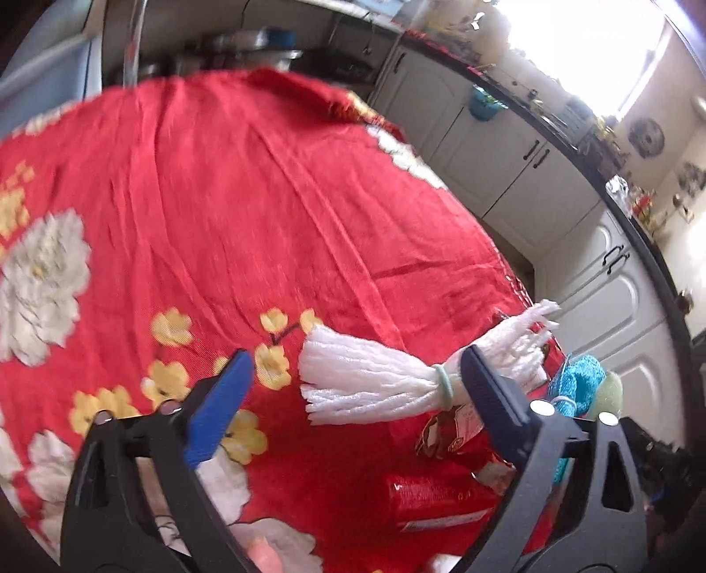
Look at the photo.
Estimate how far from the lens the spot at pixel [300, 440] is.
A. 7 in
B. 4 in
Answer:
B
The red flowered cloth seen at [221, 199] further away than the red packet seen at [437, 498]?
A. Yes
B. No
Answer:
A
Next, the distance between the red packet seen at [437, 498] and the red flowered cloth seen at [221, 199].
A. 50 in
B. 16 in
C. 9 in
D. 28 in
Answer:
C
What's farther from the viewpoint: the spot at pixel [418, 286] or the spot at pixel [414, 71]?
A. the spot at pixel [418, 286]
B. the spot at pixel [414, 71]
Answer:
B
